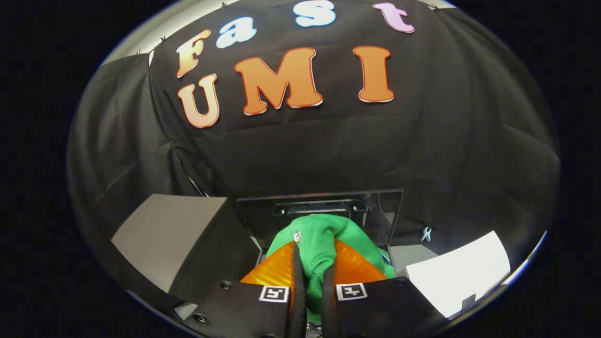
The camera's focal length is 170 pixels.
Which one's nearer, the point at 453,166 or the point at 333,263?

The point at 333,263

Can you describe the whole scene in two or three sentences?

A gripper with orange fingers is at a piece of green cloth in front of a dark object. Behind it hangs a black fabric backdrop with colourful letters spelling "Fast UMI". Pale panels stand on the left and right sides.

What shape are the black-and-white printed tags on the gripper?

They are roughly square.

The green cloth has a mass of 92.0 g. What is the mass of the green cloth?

The green cloth has a mass of 92.0 g.

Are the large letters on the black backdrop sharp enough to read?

Yes, the letters are clear enough to read.

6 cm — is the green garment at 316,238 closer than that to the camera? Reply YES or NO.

NO

